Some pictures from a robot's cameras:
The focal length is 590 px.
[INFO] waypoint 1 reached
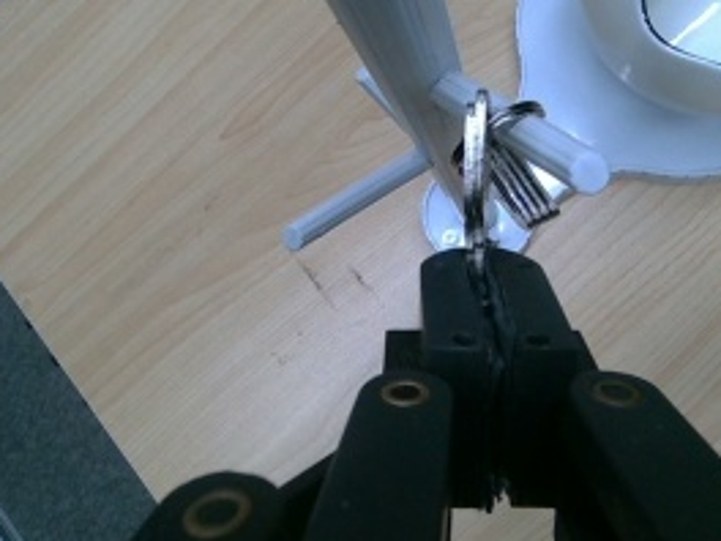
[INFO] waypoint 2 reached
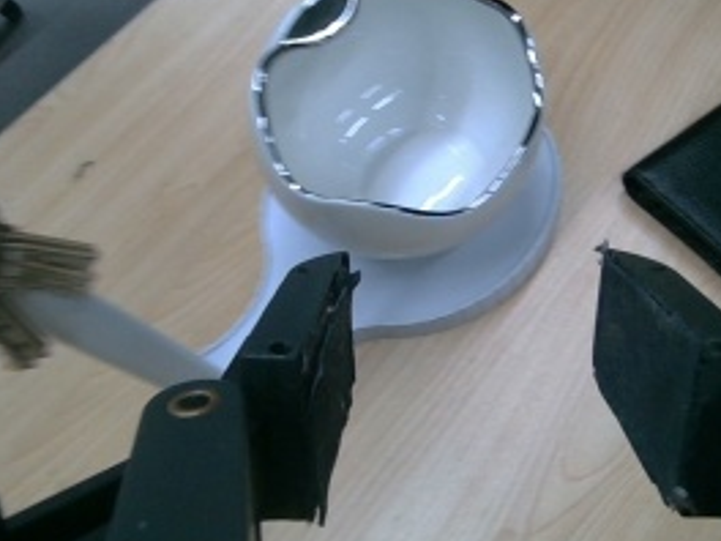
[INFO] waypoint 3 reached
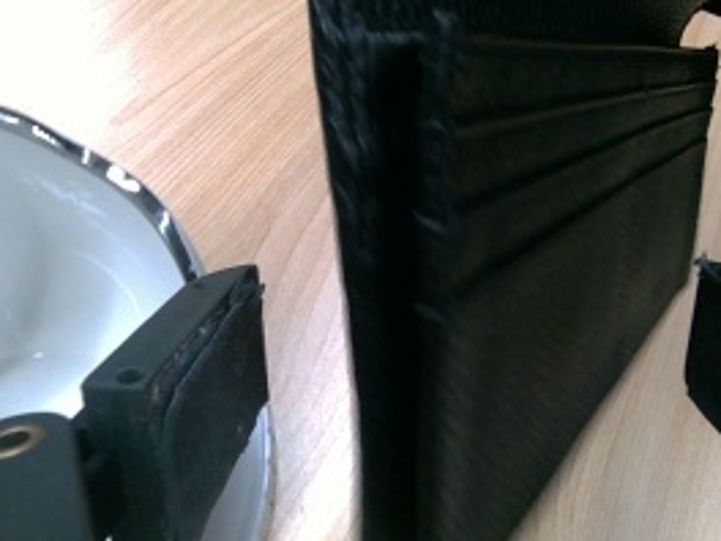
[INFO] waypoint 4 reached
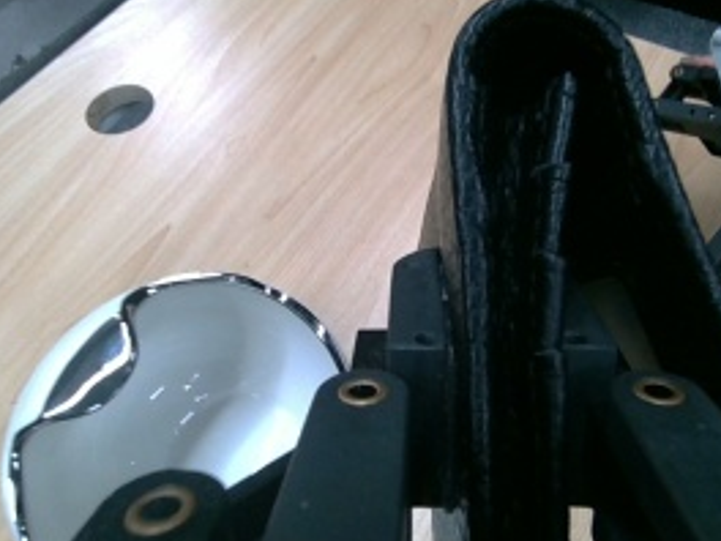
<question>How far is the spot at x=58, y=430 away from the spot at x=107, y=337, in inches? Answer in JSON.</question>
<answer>{"value_in": 1.4}</answer>
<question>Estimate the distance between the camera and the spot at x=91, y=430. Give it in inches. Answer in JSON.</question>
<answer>{"value_in": 9.7}</answer>
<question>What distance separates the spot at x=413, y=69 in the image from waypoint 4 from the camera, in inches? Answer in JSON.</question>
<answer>{"value_in": 17.5}</answer>
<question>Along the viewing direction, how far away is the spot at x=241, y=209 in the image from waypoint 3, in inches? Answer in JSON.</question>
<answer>{"value_in": 10.2}</answer>
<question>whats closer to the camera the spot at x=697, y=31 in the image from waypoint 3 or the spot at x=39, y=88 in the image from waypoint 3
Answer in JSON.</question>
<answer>{"value": "spot at x=39, y=88 in the image from waypoint 3"}</answer>
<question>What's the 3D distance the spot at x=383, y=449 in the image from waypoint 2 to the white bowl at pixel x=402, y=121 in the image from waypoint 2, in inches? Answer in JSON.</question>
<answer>{"value_in": 7.0}</answer>
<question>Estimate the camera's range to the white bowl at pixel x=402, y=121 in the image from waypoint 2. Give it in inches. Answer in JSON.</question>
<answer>{"value_in": 13.1}</answer>
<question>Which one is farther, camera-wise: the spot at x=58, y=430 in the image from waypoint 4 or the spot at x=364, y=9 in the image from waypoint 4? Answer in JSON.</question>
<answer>{"value": "spot at x=364, y=9 in the image from waypoint 4"}</answer>
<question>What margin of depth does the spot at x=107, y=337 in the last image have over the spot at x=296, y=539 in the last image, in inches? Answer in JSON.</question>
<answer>{"value_in": 6.8}</answer>
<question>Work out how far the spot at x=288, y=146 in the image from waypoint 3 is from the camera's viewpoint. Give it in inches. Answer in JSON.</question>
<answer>{"value_in": 11.0}</answer>
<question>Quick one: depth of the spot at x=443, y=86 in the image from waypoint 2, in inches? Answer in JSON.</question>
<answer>{"value_in": 12.7}</answer>
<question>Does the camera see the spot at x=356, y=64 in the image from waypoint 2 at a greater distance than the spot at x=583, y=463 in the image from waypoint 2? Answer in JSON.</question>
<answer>{"value": true}</answer>
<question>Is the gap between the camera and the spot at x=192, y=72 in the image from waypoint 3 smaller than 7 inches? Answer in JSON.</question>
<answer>{"value": false}</answer>
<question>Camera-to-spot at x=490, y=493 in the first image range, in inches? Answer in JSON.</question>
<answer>{"value_in": 3.2}</answer>
